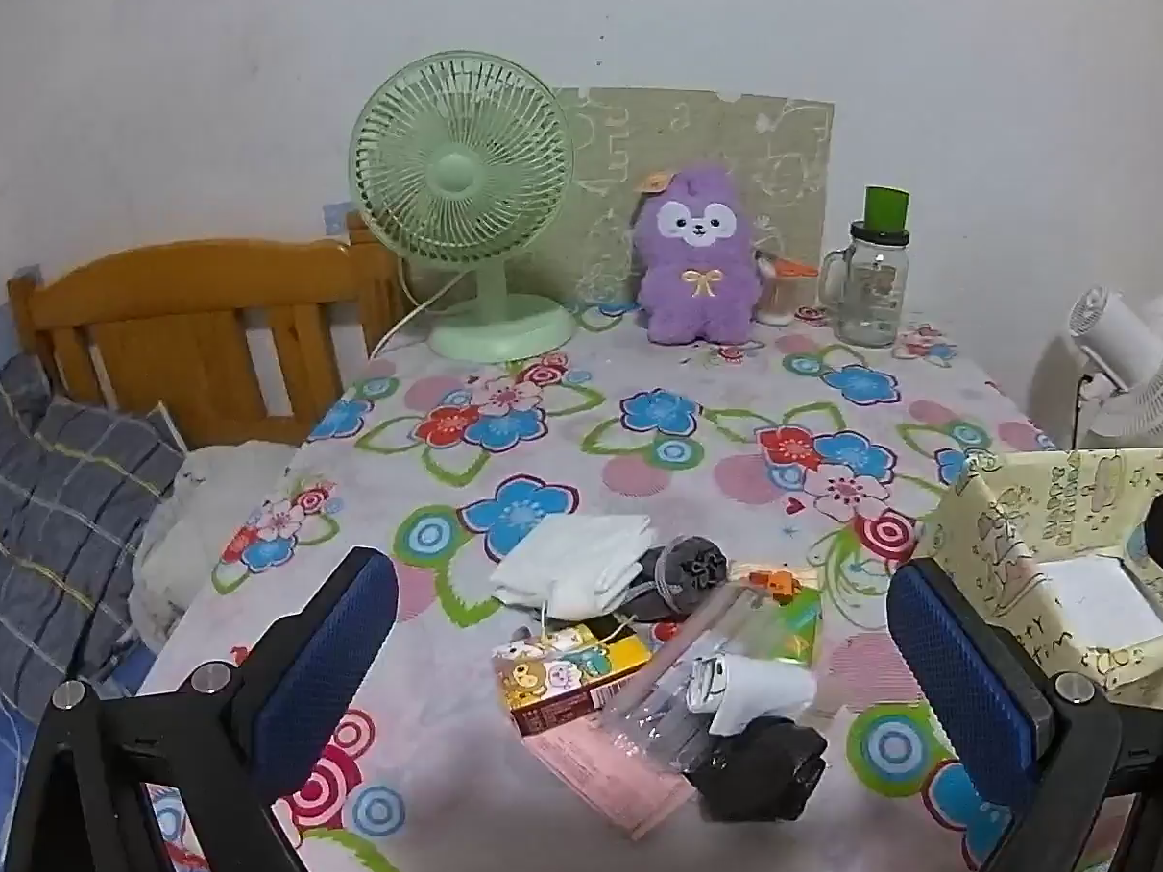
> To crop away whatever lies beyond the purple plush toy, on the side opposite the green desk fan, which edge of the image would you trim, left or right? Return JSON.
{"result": "right"}
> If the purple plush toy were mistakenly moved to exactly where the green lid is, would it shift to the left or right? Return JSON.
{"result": "right"}
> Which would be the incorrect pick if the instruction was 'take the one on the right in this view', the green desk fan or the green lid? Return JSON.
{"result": "the green desk fan"}
